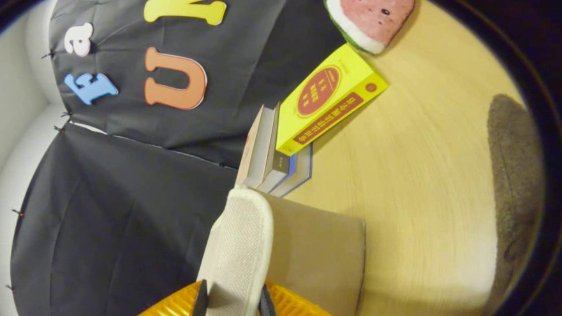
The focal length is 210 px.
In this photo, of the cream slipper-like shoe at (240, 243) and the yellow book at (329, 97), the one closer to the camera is the cream slipper-like shoe.
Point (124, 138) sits 986 mm from the camera.
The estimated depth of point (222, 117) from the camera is 861 mm.
